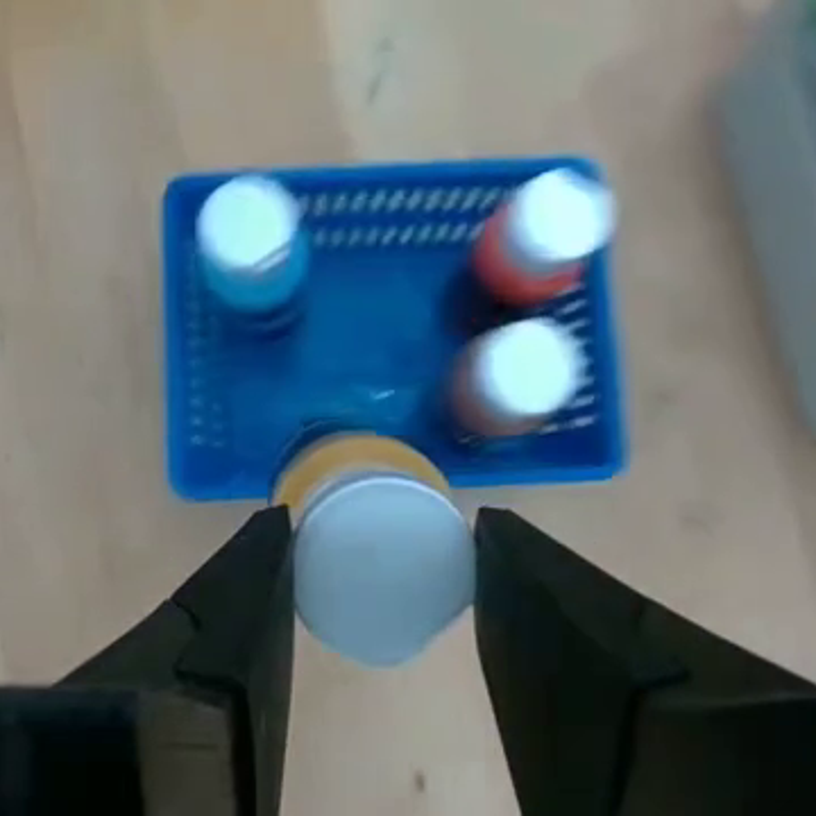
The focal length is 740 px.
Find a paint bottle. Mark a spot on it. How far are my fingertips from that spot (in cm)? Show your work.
Where the fingertips would meet: pixel (376, 537), depth ~ 10.9 cm
Paint bottle: pixel (554, 223), depth ~ 20.6 cm
Ahead = object depth - fingertip depth = 20.6 - 10.9 = 9.7 cm
Right of the fingertips ~ 5.9 cm
Down from the fingertips ~ -7.2 cm
Straight-line distance = sqrt(ahead**2 + right**2 + down**2) = sqrt(9.7**2 + 5.9**2 + (-7.2)**2) = 13.4 cm
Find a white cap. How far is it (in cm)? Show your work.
Location: (381, 540)
Edge pixels: (384, 474), (384, 665)
Apparent size = 665 - 474 = 191 px
True size ~ 2.5 cm
Depth = focal length * true size / apparent size = 740 * 2.5 / 191 = 9.7 cm
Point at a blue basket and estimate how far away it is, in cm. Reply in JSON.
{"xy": [352, 372], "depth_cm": 30.3}
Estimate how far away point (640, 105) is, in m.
0.32
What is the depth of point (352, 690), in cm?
28.8
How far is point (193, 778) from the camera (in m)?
0.05
